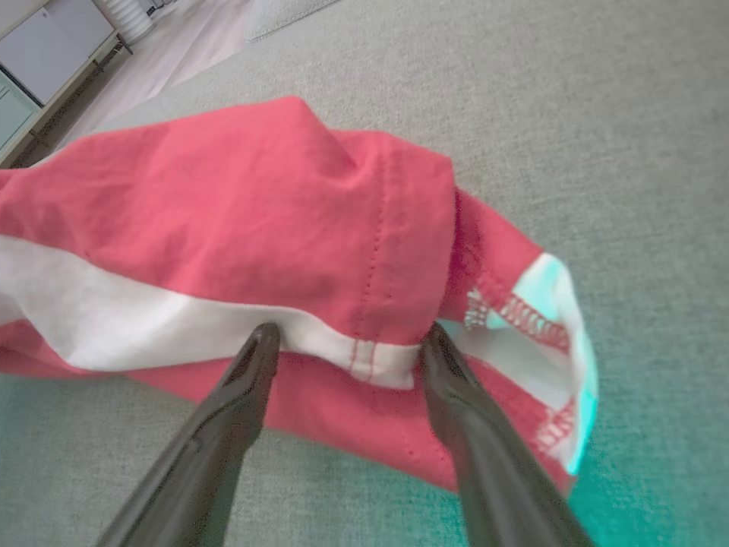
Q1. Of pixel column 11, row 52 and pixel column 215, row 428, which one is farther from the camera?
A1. Pixel column 11, row 52

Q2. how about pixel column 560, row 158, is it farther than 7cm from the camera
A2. Yep

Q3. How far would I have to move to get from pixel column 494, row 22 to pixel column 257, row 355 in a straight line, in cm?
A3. 19.8cm

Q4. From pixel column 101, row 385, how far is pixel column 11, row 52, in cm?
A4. 261.9cm

